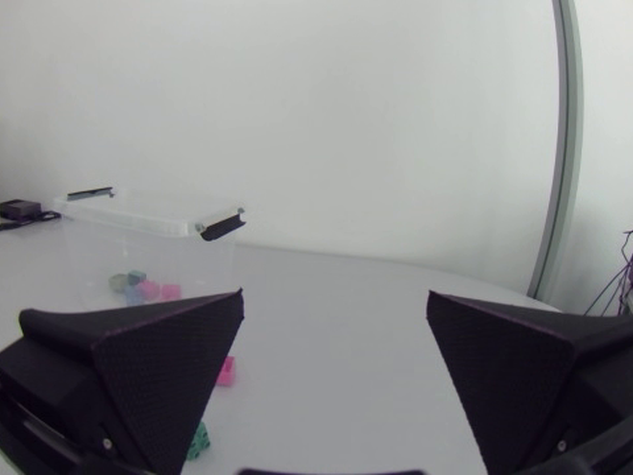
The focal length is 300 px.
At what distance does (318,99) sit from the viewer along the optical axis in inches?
28.21

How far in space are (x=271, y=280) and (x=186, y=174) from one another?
16.37 inches

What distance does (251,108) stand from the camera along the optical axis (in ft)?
2.391

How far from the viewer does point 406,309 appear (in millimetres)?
528

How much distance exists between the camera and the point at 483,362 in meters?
0.063

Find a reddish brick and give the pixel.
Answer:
[226, 371]

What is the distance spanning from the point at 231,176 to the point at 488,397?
31.32 inches

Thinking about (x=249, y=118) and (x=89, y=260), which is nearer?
(x=89, y=260)

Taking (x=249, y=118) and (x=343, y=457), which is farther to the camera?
(x=249, y=118)

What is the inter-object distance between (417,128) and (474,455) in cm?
73.4

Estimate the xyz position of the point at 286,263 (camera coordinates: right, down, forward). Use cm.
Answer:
(-7.1, 6.2, 71.6)

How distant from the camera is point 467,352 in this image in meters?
0.071

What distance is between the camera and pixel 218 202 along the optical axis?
1.497 feet

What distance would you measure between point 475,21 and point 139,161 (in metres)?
1.095

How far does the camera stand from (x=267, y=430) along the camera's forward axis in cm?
24.8

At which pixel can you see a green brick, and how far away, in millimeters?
(201, 440), 208 millimeters

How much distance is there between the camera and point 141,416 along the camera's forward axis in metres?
0.048

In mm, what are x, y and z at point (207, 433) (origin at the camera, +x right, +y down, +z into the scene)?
(-107, 188, 230)

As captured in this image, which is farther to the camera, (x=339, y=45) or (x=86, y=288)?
(x=339, y=45)

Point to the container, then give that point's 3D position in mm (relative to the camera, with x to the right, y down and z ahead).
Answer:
(145, 226), at (-182, -10, 282)
